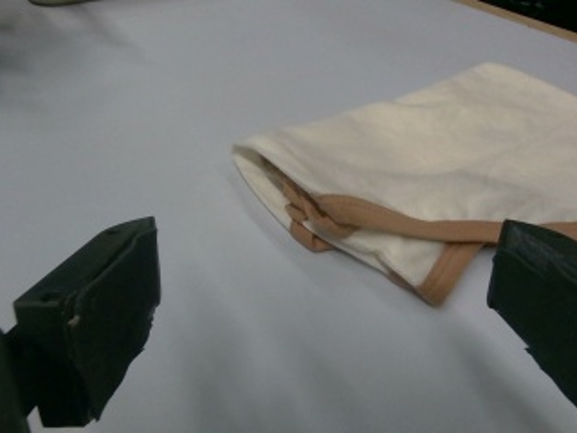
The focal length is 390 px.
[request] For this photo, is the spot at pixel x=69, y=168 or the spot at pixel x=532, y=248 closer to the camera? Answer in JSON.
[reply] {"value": "spot at pixel x=532, y=248"}
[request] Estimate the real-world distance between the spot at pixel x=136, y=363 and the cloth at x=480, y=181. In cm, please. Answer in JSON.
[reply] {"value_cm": 17.4}
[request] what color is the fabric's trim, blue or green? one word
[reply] Brown
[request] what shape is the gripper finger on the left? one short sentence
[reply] It's a chunky, angular block.
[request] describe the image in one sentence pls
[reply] A folded cream cloth with brown trim lies on a pale grey-blue surface, with two dark gripper fingers at the left and right edges.
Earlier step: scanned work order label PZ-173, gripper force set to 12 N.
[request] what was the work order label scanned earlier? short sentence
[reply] The work order label was PZ-173.
